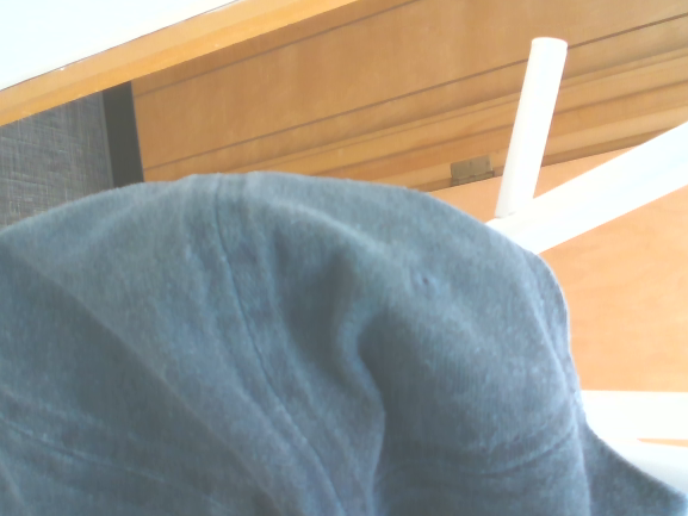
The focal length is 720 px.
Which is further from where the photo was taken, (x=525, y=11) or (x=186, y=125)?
(x=186, y=125)

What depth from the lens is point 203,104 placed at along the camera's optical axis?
6.440 ft

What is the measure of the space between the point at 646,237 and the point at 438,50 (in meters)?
0.565

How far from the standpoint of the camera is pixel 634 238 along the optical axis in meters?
1.350

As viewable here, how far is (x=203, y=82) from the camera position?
6.450 feet

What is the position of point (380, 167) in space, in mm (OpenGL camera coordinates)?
(81, 198, -1577)

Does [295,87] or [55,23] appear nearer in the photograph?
[55,23]

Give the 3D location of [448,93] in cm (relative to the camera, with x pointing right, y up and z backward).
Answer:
(21.6, 33.9, -149.0)

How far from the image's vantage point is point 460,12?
1497mm

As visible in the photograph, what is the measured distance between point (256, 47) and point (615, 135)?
3.139 feet

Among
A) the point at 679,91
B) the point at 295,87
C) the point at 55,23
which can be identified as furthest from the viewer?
the point at 295,87

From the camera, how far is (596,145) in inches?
50.70

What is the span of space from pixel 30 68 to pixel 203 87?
1280 millimetres

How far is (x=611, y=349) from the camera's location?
1416 mm

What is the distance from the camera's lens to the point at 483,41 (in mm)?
1455

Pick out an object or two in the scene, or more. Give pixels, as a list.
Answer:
- white peg (530,122)

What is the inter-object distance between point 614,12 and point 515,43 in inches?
7.35

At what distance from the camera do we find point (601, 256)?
1381 mm
